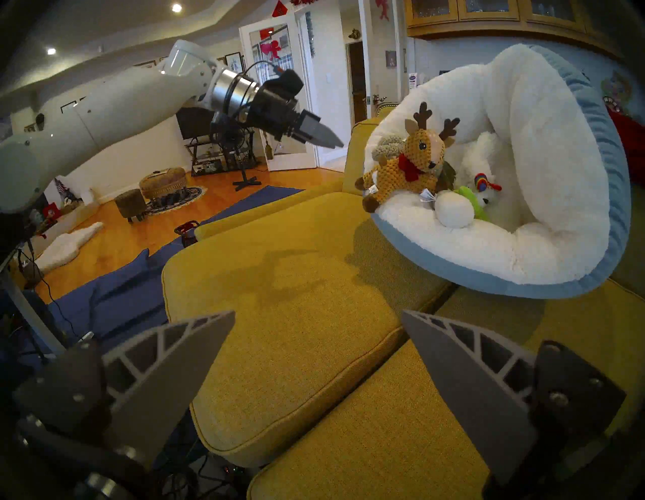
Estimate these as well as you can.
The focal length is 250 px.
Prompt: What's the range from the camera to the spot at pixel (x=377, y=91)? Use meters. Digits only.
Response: 1.635

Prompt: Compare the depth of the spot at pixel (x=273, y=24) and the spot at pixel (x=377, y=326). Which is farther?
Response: spot at pixel (x=273, y=24)

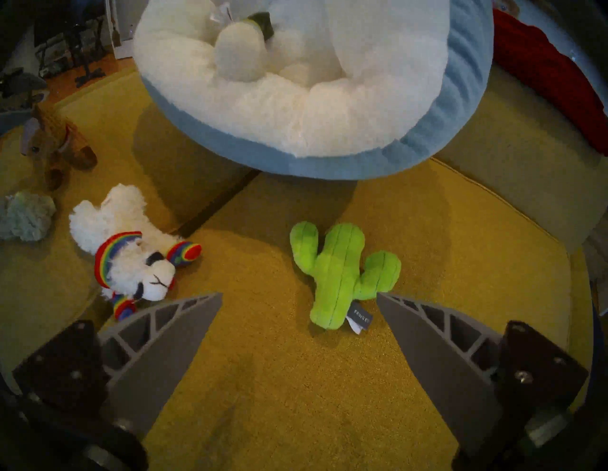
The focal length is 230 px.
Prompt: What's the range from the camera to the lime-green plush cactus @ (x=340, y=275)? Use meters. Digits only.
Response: 0.199

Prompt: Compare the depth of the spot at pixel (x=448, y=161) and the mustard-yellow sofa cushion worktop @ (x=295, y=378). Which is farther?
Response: spot at pixel (x=448, y=161)

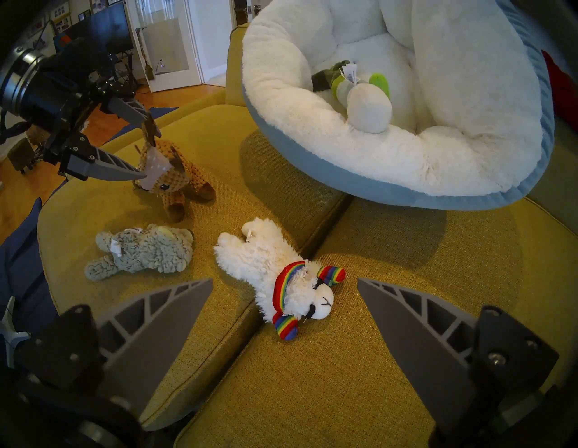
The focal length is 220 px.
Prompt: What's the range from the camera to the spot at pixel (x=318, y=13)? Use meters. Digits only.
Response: 0.348

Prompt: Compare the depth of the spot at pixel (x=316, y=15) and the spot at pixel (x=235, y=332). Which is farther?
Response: spot at pixel (x=316, y=15)

